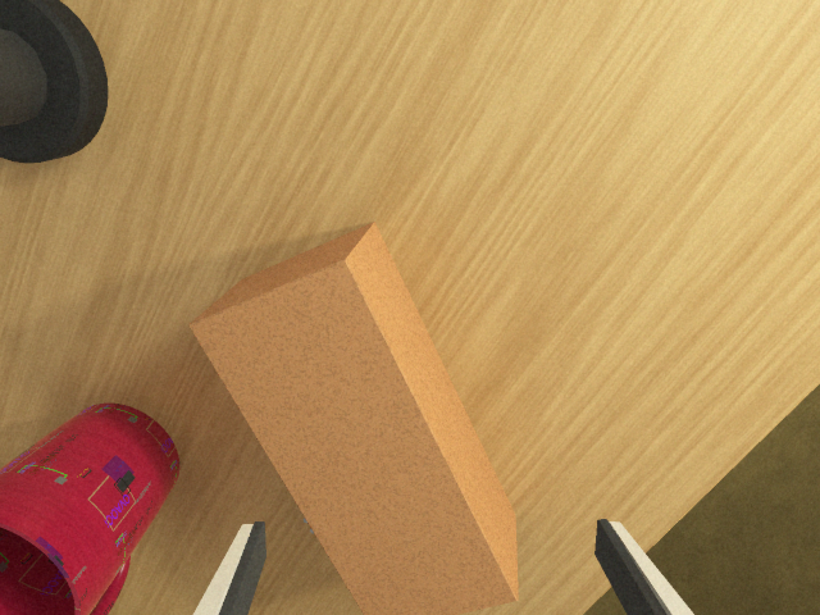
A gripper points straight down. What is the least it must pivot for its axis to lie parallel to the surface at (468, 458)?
0 deg
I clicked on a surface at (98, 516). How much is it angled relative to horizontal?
88 deg
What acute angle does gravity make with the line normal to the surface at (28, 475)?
88 deg
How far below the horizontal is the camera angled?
67 deg
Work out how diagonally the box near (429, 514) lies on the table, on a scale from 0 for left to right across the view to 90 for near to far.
65 deg
